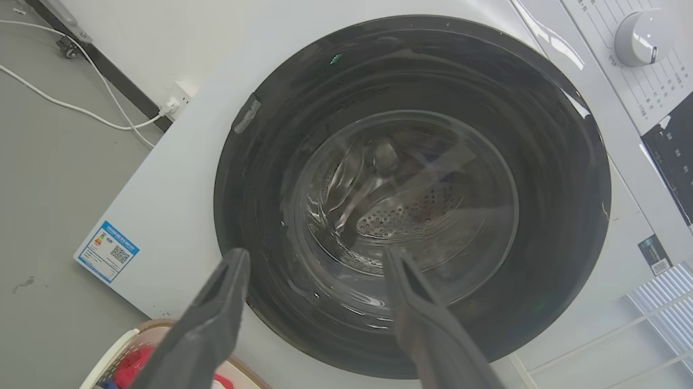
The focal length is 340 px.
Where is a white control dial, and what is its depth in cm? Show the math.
Position in the image: (642, 38)
Edge pixels: (614, 44), (666, 33)
Size in pixels = √((666 - 614)² + (44 - 33)²) = 53 px
Real size ≈ 5.4 cm
Depth = focal length · real size / size in pixels = 340 · 5.4 / 53 = 34.6 cm
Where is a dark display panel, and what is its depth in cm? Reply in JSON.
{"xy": [687, 157], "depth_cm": 40.0}
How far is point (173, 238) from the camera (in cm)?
52.3
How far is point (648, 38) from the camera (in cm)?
33.8
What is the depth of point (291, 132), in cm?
41.3
